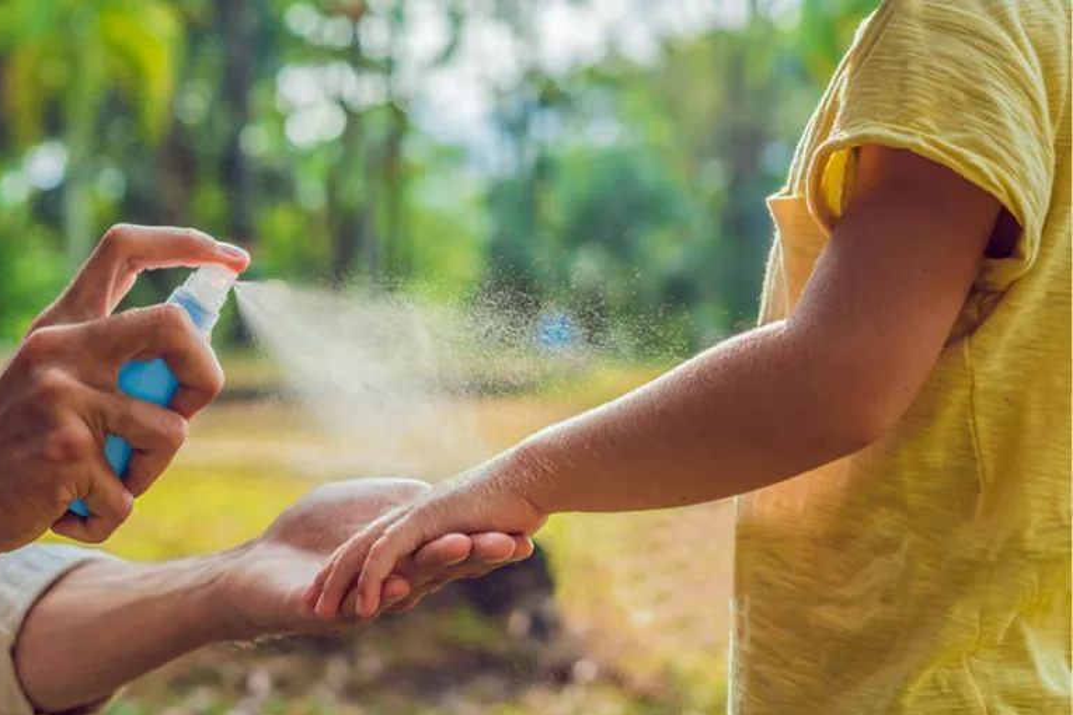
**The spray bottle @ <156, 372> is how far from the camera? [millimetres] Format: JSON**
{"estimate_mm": 866}

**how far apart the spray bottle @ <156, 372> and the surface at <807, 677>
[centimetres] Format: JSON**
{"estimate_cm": 31.1}

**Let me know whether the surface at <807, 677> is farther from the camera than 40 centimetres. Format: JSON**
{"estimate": true}

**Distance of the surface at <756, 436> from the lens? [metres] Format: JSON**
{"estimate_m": 0.849}

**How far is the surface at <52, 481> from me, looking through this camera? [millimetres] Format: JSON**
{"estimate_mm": 871}

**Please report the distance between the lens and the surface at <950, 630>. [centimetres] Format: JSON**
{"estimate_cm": 87.7}

